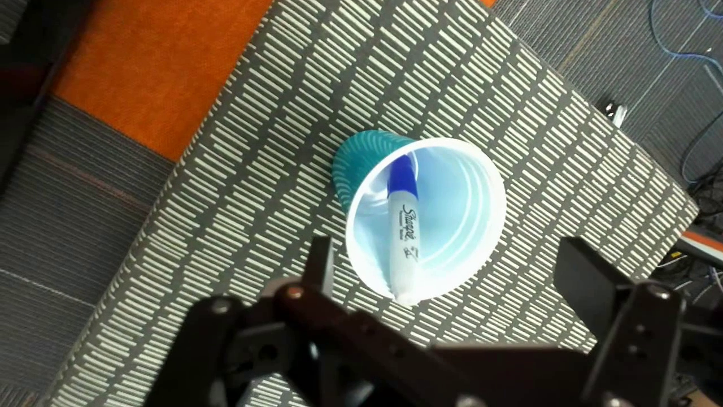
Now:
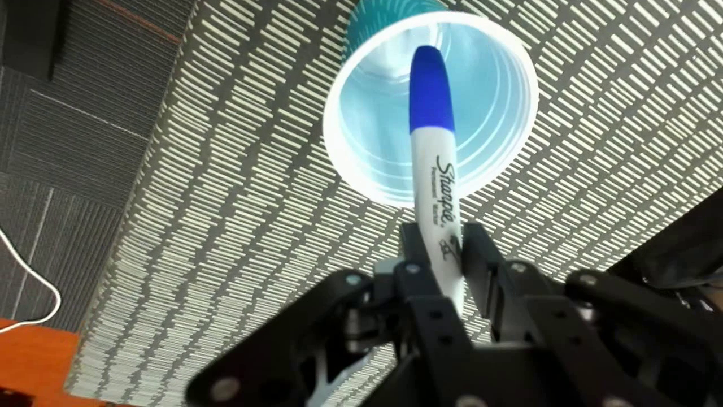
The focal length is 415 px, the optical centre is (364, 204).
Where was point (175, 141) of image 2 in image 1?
[147, 268]
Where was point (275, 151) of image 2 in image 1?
[248, 276]
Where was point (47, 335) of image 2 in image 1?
out of view
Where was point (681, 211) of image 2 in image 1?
hidden
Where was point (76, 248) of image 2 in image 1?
out of view
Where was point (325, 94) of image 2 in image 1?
[299, 220]
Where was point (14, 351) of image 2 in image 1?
out of view
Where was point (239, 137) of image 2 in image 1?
[214, 262]
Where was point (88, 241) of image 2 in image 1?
out of view
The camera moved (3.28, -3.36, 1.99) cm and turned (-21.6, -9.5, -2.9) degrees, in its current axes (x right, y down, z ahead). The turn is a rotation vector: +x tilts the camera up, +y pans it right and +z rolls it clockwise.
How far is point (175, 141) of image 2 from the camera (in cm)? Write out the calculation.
Same point in image 1: (147, 268)
Lens distortion: small
Without the rotation = (147, 268) rotated by (21.6, 9.5, 2.9) degrees = (227, 101)
Shift in x = 227 − 175 = 52 px
Pixels from centre = 227 − 364 = -137 px
Depth = (focal length × move right − pixels from centre × move ahead) / shift = (415 × 3.28 − (-137) × 1.99) / 52 = (1361.2 − (-272.63)) / 52 = 1633.83 / 52 = 31.4 cm
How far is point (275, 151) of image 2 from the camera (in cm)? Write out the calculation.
Same point in image 1: (248, 276)
Lens distortion: small
Without the rotation = (248, 276) rotated by (21.6, 9.5, 2.9) degrees = (320, 113)
Shift in x = 320 − 275 = 45 px
Pixels from centre = 320 − 364 = -44 px
Depth = (focal length × move right − pixels from centre × move ahead) / shift = (415 × 3.28 − (-44) × 1.99) / 45 = (1361.2 − (-87.56)) / 45 = 1448.76 / 45 = 32.2 cm
